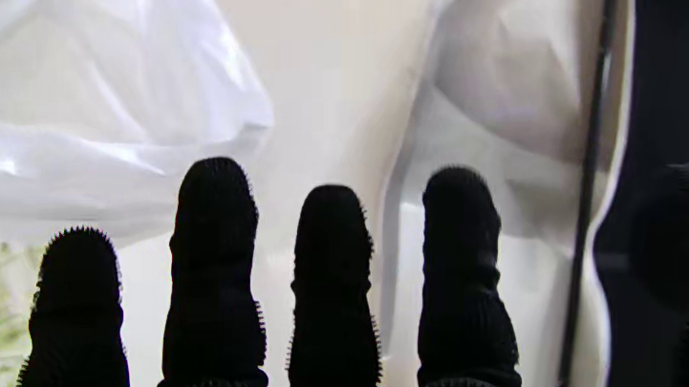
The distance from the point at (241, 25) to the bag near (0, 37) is 8.3 inches.
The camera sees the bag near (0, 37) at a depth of 17.3 inches.
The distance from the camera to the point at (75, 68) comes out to 18.3 inches.
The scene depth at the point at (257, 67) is 21.4 inches.
